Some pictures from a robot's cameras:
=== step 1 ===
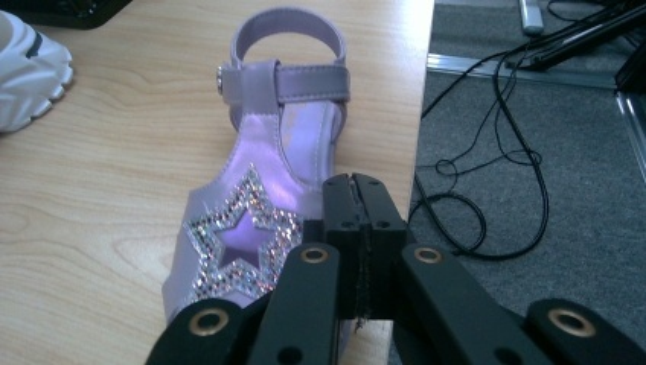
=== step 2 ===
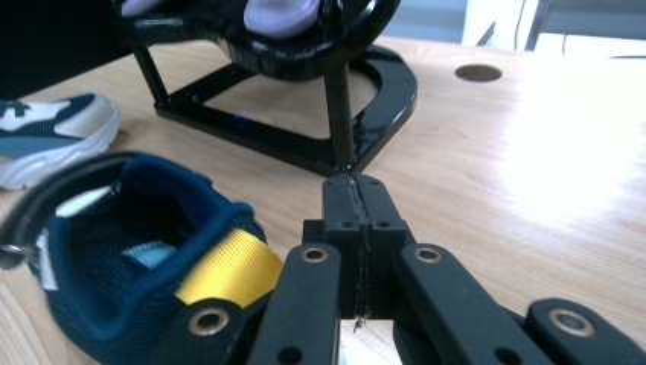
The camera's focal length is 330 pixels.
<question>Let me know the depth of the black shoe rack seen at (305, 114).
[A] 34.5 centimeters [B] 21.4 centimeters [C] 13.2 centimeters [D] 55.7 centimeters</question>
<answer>A</answer>
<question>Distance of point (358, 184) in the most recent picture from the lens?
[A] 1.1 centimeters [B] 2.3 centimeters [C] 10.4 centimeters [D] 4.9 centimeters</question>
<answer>C</answer>
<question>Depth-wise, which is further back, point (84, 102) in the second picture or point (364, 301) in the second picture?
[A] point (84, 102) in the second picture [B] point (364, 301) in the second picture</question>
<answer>A</answer>
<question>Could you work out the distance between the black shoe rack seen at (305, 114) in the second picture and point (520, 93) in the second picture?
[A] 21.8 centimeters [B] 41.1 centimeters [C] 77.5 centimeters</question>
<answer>A</answer>
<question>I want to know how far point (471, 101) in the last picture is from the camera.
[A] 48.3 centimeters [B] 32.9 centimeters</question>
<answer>B</answer>
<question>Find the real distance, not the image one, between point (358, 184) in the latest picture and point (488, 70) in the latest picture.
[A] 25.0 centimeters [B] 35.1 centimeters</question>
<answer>B</answer>
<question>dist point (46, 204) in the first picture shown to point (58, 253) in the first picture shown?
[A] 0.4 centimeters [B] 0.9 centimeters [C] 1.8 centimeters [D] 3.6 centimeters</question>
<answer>D</answer>
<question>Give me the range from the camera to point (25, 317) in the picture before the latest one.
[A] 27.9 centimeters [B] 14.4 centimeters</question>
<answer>B</answer>
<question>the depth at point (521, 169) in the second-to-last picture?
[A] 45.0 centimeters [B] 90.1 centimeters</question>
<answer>B</answer>
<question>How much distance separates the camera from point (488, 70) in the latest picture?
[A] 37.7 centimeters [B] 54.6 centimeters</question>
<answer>A</answer>
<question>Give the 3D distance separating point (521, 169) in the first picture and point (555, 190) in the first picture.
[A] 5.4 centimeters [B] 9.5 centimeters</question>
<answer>B</answer>
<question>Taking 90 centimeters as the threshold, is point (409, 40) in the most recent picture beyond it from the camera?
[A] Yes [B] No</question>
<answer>B</answer>
